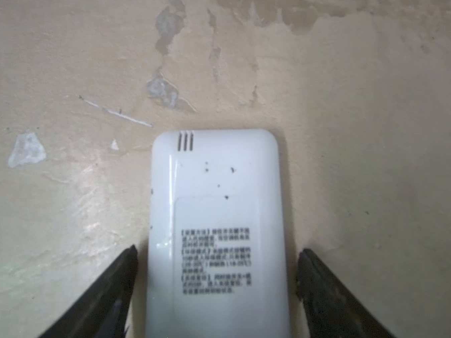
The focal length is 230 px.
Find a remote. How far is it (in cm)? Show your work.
Location: (213, 217)
Endpoints: (149, 234), (284, 234)
Apparent size = 284 - 149 = 135 px
Physical size ~ 5.3 cm
Distance from the camera = focal length * physical size / apparent size = 230 * 5.3 / 135 = 9.0 cm
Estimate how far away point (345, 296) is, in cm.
7.0
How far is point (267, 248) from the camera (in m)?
0.09
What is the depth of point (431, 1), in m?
0.13
